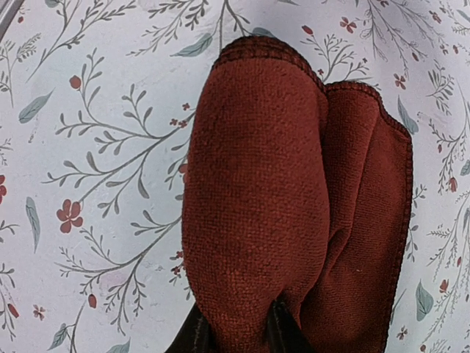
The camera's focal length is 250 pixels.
Question: Compute the x-y correction (tool frame, no approach) needed to point the gripper at the red-brown towel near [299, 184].
Answer: 1.9 centimeters to the right, 5.1 centimeters up

Question: how far ahead along the gripper direction is the red-brown towel
Answer: 0.7 centimeters

